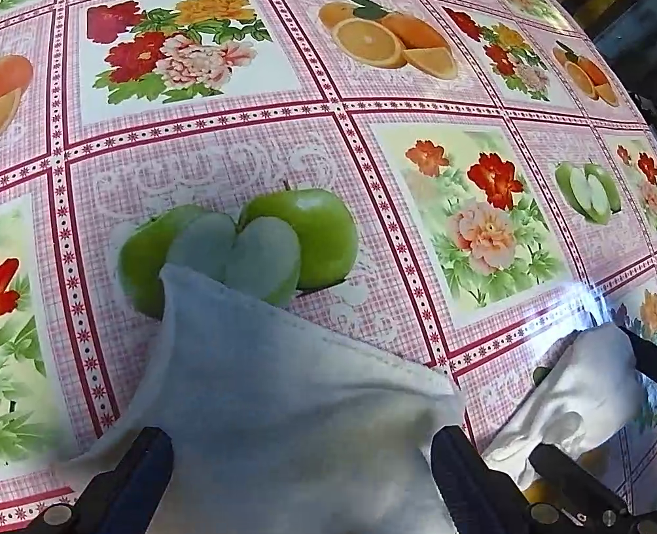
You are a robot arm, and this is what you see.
camera-to-surface at (532, 97) distance (metres) = 0.253
camera-to-surface at (174, 135) distance (metres) = 0.148
camera-to-surface at (639, 423) distance (metres) = 0.192
